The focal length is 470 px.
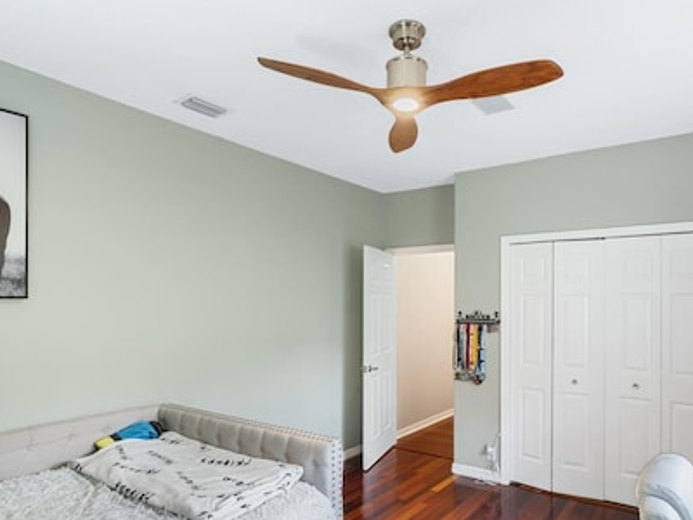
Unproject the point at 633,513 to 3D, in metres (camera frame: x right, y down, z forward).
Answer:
(2.05, 1.81, 3.04)

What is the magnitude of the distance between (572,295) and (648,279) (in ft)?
1.74

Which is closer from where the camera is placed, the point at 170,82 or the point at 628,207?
the point at 170,82

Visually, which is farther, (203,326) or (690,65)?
(203,326)

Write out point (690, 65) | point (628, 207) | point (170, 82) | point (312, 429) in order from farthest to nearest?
point (312, 429), point (628, 207), point (170, 82), point (690, 65)

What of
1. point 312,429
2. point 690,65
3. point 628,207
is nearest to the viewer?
point 690,65

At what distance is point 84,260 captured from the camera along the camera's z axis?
2.76 meters

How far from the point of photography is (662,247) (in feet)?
10.3

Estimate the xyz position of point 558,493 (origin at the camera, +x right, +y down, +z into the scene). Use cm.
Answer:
(167, 183, 341)

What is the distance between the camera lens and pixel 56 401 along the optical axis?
101 inches

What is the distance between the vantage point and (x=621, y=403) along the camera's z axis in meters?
3.20

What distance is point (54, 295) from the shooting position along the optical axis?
2.62 metres

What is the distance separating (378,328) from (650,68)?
2.98 meters

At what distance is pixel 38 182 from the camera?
2618 mm

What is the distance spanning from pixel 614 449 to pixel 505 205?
6.79 ft

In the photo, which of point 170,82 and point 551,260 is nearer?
point 170,82

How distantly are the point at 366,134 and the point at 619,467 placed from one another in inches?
119

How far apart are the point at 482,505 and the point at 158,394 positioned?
2.40 metres

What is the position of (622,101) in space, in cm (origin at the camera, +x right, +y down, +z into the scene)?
(162, -91, 267)

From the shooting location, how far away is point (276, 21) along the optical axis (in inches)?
81.6

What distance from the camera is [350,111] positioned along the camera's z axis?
9.65ft

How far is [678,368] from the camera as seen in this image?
3014mm

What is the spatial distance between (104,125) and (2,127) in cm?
51
